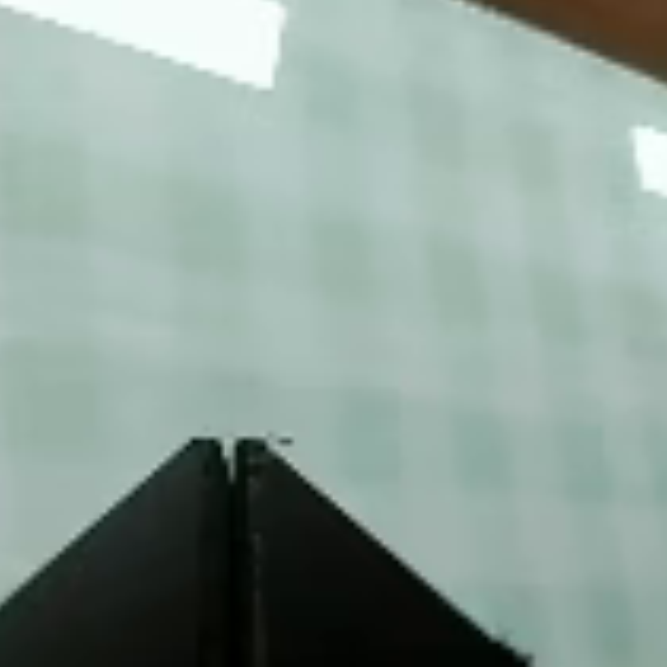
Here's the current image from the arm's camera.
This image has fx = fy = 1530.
Question: Find the distance between the spot at (505,562) and the camera. In mm, please.
Answer: roughly 665 millimetres

Question: In three-dimensional space, how far apart are the spot at (352,466) and the spot at (136,238)? In mm, please.
Answer: roughly 130 millimetres

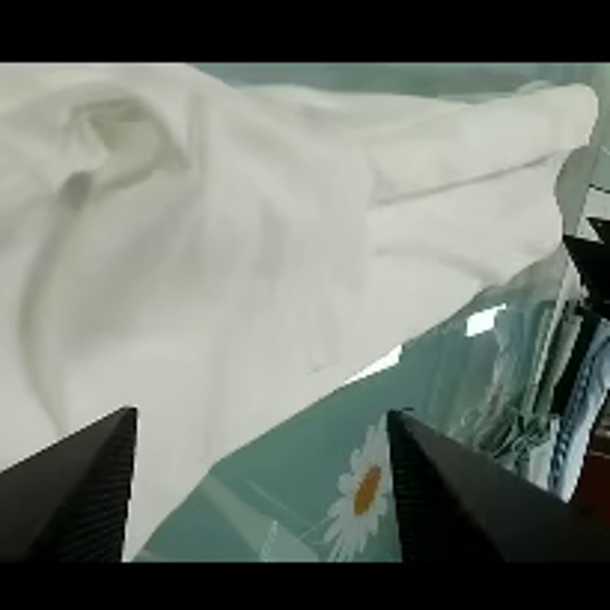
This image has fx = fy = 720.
Question: Find the distance between the spot at (203,310) and the camera. In mm, please.
Answer: roughly 294 millimetres

Question: In three-dimensional space, how far apart are the spot at (203,310) and the spot at (367,501)? In mm, please.
Answer: roughly 283 millimetres

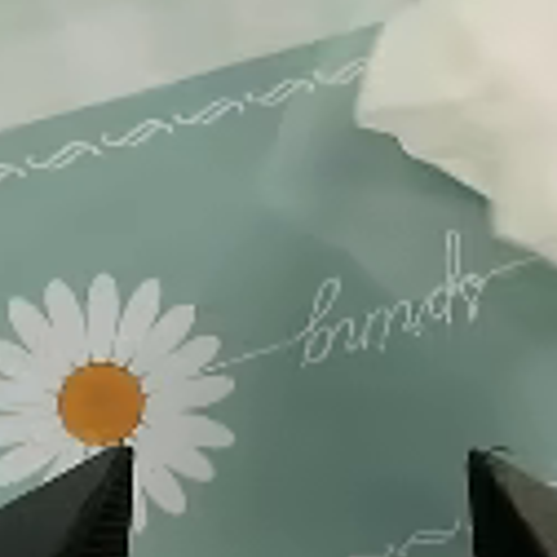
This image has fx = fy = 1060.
Question: Find the distance between the spot at (205,55) and the camera. In mm, please.
Answer: roughly 490 millimetres

Question: In three-dimensional space, how far apart are the spot at (545,130) and the spot at (165,293)? In mm, please.
Answer: roughly 199 millimetres

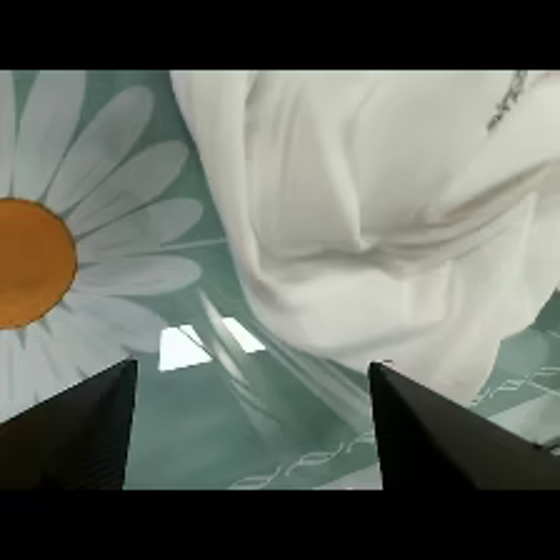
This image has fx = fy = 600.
Question: Find the distance between the spot at (531,368) and the camera. In mm, please.
Answer: roughly 364 millimetres

Question: In three-dimensional space, how far apart are the spot at (166,456) and the spot at (91,338)? In mm, please.
Answer: roughly 63 millimetres

